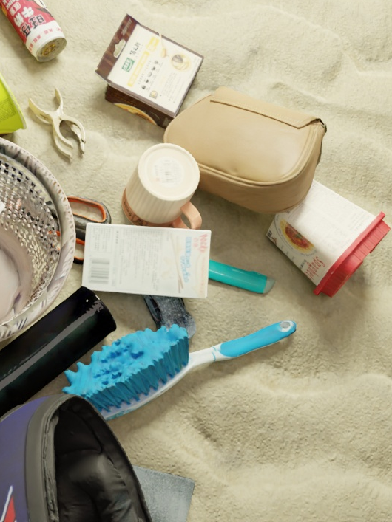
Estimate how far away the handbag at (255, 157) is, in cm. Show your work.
Edge pixels: (165, 128), (314, 176)
Physical size ≈ 20.6 cm
Size in the image = √((314 − 165)² + (176 − 128)²) = 157 px
Focal length ≈ 680 px
Depth = focal length × physical size ÷ size in the image = 680 × 20.6 ÷ 157 = 89.2 cm
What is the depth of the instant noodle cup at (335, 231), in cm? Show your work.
Edge pixels: (384, 213), (313, 293)
Physical size ≈ 14.1 cm
Size in the image = √((384 − 313)² + (293 − 213)²) = 107 px
Depth = focal length × physical size ÷ size in the image = 680 × 14.1 ÷ 107 = 89.6 cm
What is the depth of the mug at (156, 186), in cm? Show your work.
Edge pixels: (161, 143), (161, 226)
Physical size ≈ 10.7 cm
Size in the image = 226 − 143 = 83 px
Depth = focal length × physical size ÷ size in the image = 680 × 10.7 ÷ 83 = 87.7 cm
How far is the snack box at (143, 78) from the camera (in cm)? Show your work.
Edge pixels: (105, 51), (186, 96)
Physical size ≈ 13.0 cm
Size in the image = √((186 − 105)² + (96 − 51)²) = 93 px
Depth = focal length × physical size ÷ size in the image = 680 × 13.0 ÷ 93 = 95.1 cm
